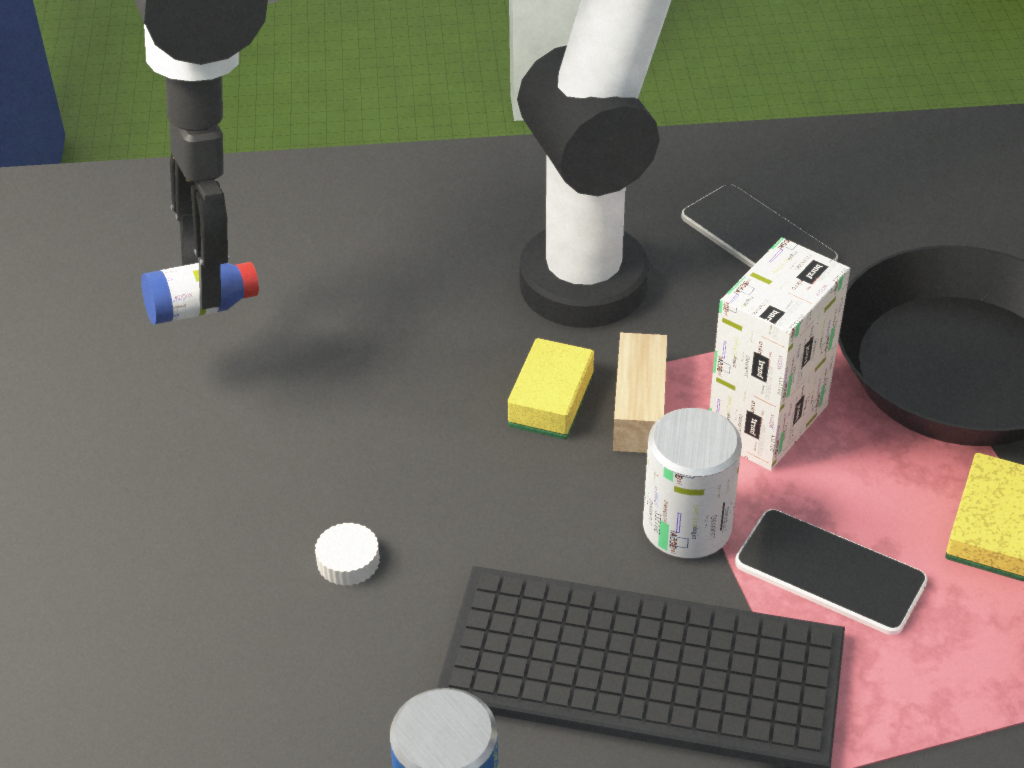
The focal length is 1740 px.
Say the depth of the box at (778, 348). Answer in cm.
Approx. 140 cm.
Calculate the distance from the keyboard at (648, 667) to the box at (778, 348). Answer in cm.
Approx. 28 cm.
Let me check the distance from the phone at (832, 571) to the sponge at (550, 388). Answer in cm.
Approx. 29 cm.
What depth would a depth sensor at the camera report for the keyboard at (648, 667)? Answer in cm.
Approx. 134 cm.
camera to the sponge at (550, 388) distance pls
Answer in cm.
Approx. 153 cm.
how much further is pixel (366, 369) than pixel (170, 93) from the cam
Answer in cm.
Approx. 24 cm.
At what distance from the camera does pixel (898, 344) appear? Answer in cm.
Approx. 160 cm.
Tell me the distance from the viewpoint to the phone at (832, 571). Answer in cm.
Approx. 141 cm.
